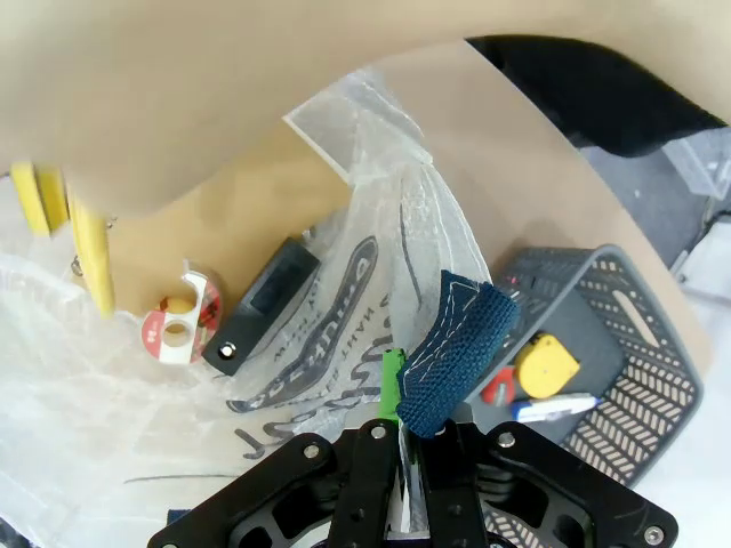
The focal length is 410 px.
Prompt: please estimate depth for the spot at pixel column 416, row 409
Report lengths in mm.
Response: approx. 111 mm

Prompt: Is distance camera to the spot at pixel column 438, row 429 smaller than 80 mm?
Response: no

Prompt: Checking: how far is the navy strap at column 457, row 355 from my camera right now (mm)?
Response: approx. 115 mm

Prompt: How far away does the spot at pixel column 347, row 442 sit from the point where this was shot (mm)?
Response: approx. 108 mm

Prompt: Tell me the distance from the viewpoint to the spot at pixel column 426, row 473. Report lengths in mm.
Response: approx. 91 mm

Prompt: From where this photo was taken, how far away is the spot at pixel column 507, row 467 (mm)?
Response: approx. 89 mm

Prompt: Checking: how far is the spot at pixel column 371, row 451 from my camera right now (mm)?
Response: approx. 100 mm

